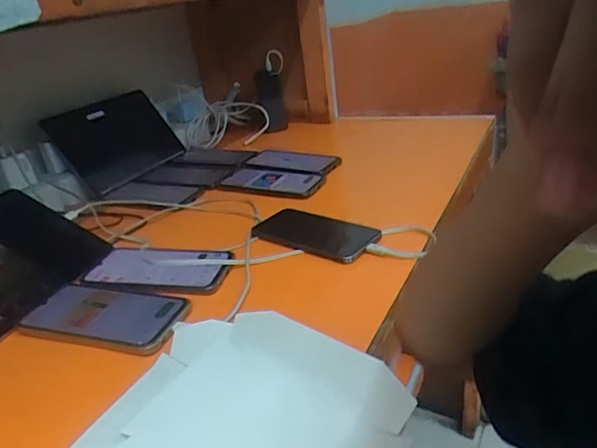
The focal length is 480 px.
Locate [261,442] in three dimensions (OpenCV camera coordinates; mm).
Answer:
(-26, 153, 334)

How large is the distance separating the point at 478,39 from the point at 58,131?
3.114 feet

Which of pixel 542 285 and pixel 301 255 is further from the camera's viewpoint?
pixel 301 255

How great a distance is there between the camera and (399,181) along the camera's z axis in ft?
3.492

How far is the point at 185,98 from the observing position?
103.8cm

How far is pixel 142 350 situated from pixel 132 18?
0.567 meters

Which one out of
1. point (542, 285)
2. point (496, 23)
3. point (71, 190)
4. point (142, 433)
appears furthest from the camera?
point (496, 23)

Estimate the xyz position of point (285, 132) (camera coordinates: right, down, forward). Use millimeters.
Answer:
(-28, -191, 999)

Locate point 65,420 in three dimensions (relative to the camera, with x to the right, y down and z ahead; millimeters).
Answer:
(-204, 172, 417)

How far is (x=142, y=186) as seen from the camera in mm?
798

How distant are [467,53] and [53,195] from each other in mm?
967

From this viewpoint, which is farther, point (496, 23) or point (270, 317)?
point (496, 23)

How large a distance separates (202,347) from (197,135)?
69.7cm

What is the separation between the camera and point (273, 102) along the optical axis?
38.99 inches

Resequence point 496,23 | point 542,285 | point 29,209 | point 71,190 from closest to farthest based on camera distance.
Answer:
point 542,285 < point 29,209 < point 71,190 < point 496,23

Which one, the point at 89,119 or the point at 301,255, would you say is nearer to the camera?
the point at 301,255

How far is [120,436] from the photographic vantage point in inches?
13.78

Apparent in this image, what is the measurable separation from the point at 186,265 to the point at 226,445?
0.246 metres

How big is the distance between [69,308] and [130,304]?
0.213ft

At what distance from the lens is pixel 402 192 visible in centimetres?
108.3

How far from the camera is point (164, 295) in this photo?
0.511 meters

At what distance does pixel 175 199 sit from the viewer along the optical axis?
0.807 m

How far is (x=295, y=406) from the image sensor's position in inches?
13.64
